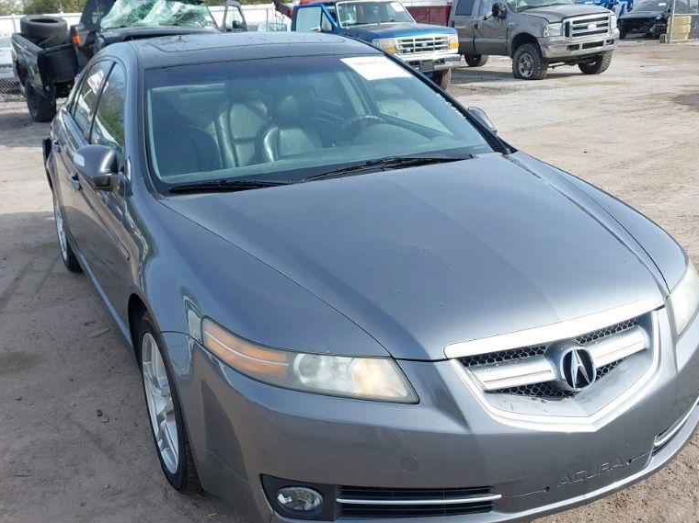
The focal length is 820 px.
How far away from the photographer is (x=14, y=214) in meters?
7.88

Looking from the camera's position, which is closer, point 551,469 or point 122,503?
point 551,469

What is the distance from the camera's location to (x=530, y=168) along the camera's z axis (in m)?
3.79

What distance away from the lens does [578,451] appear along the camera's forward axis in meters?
2.43

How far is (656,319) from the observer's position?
8.83 ft

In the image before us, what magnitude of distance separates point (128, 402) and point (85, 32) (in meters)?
10.2

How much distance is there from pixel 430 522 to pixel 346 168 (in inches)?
67.3

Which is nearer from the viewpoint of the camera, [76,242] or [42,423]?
[42,423]

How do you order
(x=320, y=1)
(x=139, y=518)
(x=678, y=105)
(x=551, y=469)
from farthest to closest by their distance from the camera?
(x=320, y=1) → (x=678, y=105) → (x=139, y=518) → (x=551, y=469)

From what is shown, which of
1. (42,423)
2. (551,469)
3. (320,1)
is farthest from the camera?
(320,1)

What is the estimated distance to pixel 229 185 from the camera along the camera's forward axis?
3.45 meters

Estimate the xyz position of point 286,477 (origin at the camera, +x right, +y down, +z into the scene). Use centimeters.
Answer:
(-19, 65, 243)

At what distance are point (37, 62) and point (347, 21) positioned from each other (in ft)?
20.2

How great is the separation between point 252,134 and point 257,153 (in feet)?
0.43

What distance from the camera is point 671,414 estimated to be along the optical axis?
2.67m

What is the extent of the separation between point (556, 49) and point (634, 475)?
15.8m

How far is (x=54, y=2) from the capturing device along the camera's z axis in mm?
42566

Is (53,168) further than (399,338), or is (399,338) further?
(53,168)

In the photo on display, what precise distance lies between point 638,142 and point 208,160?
299 inches

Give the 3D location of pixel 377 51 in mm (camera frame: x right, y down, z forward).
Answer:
(153, -1166, 4597)

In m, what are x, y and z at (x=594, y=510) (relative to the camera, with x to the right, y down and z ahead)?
(0.90, 0.91, 3.00)

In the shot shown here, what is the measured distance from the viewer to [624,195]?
24.3 ft

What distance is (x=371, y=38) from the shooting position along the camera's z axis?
15.3 meters
